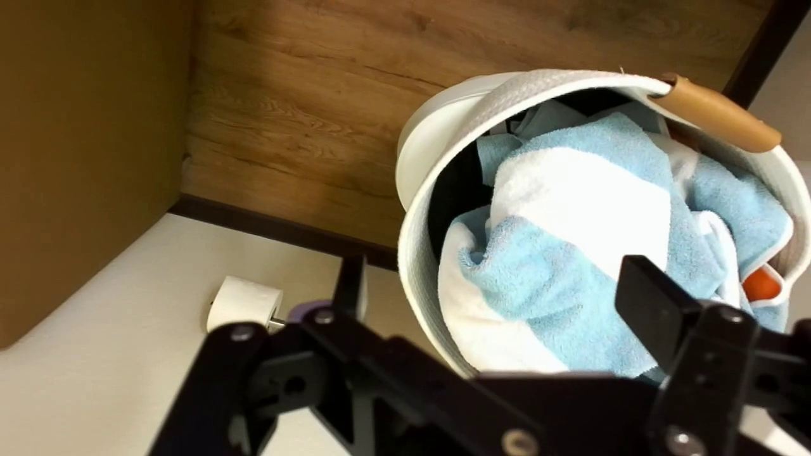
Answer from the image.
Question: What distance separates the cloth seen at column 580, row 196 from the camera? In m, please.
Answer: It's 0.43 metres away.

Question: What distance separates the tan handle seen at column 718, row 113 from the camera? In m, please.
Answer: It's 0.41 metres away.

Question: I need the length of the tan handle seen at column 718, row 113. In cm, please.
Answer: It's about 11 centimetres long.

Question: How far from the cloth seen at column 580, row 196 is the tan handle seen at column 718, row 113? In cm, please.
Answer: Around 14 centimetres, point to point.

